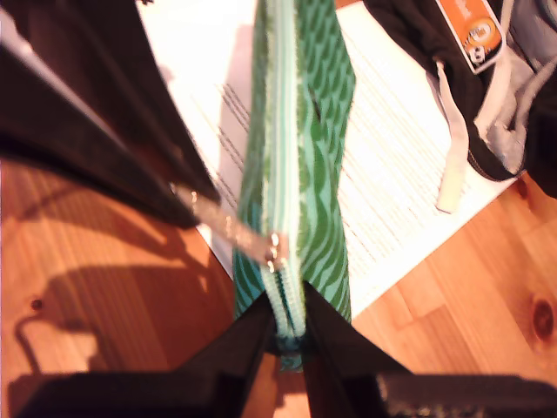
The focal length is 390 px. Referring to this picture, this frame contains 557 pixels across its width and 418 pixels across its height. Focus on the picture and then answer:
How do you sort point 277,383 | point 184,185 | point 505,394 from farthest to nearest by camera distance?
point 277,383 → point 184,185 → point 505,394

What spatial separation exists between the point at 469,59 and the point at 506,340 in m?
0.239

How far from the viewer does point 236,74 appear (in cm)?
29.9

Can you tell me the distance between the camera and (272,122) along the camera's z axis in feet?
0.401

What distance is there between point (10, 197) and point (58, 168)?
0.182m

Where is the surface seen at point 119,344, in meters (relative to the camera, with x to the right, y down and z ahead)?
(-0.093, 0.075, 0.223)

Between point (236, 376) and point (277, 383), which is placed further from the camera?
point (277, 383)

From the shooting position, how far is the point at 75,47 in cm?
9.7

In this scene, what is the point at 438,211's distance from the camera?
304 mm

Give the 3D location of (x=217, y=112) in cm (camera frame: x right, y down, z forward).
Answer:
(-4.9, -7.1, 28.5)

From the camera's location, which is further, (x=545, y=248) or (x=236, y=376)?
(x=545, y=248)

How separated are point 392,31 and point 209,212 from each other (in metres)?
0.311

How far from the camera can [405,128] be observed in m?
0.321

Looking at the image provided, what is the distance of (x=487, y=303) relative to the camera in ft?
0.949

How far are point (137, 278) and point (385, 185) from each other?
18.7 cm

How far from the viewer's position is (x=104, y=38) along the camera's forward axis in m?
0.092

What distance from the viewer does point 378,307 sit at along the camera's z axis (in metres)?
0.268
